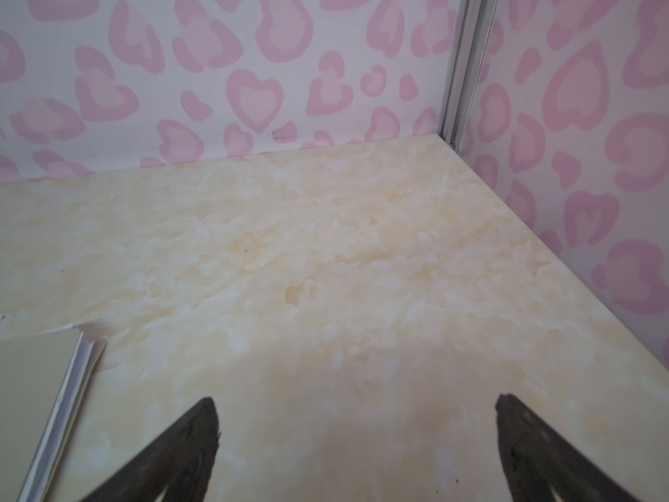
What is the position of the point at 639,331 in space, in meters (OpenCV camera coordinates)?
(0.272, 0.067, 0.228)

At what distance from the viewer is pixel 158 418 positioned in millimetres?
175

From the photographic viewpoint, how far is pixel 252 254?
266mm

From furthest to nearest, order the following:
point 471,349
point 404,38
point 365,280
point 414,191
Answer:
point 404,38
point 414,191
point 365,280
point 471,349

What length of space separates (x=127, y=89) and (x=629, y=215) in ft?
1.79

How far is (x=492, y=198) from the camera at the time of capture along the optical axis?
30.3 cm

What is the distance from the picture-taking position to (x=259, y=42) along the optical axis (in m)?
0.35

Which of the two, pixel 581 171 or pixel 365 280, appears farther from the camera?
pixel 581 171

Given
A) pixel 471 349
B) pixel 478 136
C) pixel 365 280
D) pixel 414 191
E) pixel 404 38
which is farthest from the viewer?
pixel 478 136

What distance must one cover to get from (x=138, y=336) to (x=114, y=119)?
0.30m

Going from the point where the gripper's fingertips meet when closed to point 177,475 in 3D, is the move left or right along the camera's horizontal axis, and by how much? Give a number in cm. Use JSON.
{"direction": "left", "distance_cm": 4.7}

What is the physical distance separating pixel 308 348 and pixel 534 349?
0.522 feet

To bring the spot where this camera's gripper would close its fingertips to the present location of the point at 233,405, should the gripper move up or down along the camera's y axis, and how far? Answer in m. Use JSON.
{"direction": "down", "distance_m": 0.038}

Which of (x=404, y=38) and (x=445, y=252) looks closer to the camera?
(x=445, y=252)

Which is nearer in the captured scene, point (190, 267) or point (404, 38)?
point (190, 267)

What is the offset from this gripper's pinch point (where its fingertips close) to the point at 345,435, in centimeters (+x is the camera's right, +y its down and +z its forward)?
(0.0, 4.8, 6.7)

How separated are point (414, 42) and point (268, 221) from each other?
301 millimetres

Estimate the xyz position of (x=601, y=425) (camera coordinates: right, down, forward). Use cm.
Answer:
(15.8, 9.6, 15.2)

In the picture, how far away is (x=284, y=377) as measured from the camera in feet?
0.61

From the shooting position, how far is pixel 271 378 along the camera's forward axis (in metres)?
0.19

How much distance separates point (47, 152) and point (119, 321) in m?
0.31

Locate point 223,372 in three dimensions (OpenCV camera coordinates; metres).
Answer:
(-0.072, 0.075, 0.191)

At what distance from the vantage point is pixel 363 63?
1.238 feet

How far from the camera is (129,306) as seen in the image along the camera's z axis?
234mm

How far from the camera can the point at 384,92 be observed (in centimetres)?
40.4

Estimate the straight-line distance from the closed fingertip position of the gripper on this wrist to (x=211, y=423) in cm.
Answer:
4.5
